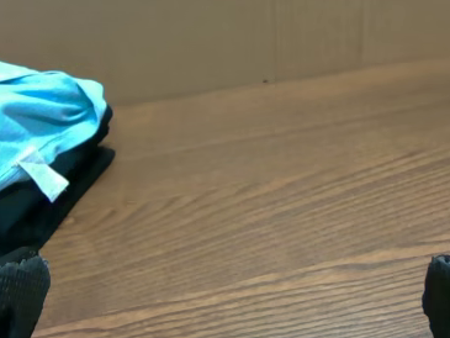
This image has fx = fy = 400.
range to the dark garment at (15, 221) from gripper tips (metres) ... 0.29
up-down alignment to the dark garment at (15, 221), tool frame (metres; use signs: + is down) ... 0.14
